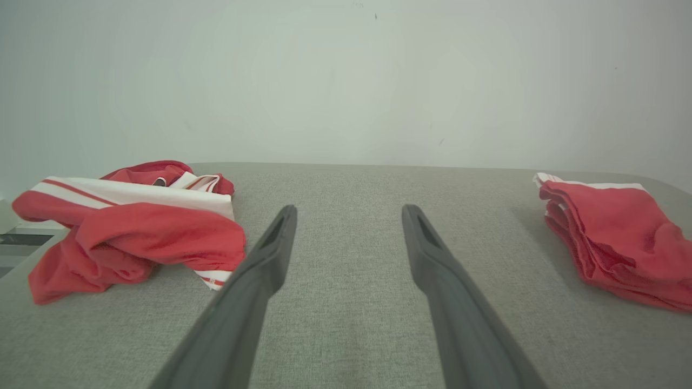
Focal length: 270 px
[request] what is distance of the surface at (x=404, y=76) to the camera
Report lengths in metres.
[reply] Maybe 0.565 metres.
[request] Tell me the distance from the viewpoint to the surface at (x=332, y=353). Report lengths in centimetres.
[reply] That's 18.5 centimetres.
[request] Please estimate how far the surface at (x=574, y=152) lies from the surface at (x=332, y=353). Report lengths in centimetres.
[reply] approx 81.5 centimetres
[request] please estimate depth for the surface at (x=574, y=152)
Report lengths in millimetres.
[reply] About 671 millimetres.
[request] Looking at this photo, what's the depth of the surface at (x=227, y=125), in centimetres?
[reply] 58.7 centimetres, roughly.
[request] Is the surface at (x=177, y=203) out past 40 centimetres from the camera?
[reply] no
